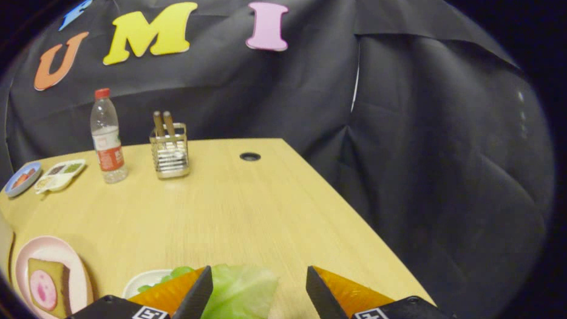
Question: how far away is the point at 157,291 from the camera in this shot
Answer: Depth: 2.8 inches.

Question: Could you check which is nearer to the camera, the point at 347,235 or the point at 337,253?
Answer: The point at 337,253 is closest.

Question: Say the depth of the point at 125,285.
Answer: The depth is 4.8 inches.

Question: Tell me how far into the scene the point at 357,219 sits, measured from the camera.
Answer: That's 12.9 inches.

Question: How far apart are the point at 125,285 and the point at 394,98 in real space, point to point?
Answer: Looks like 35.2 inches.

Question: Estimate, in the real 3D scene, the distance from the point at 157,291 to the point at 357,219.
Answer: 13.1 inches

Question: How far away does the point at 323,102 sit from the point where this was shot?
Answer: Somewhere near 32.2 inches.

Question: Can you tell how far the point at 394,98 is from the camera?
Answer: That's 24.1 inches.

